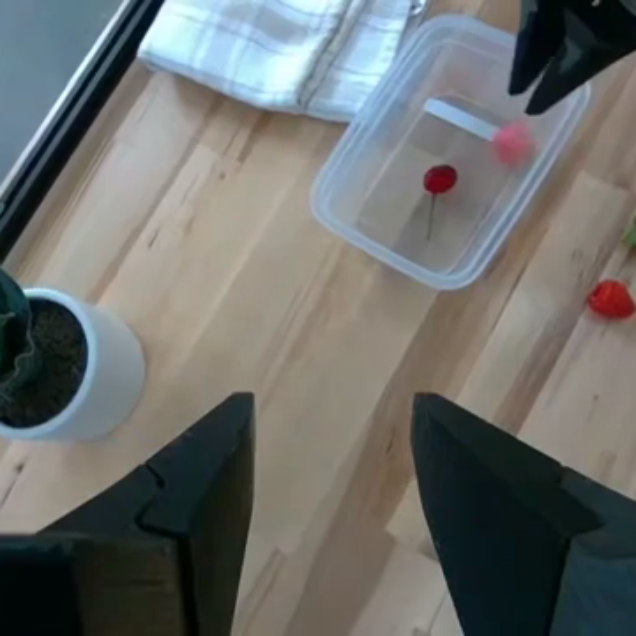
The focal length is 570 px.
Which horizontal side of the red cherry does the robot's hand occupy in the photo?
Left.
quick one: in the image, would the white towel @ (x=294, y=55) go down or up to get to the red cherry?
Down.
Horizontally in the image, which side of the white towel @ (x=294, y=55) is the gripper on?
Right.
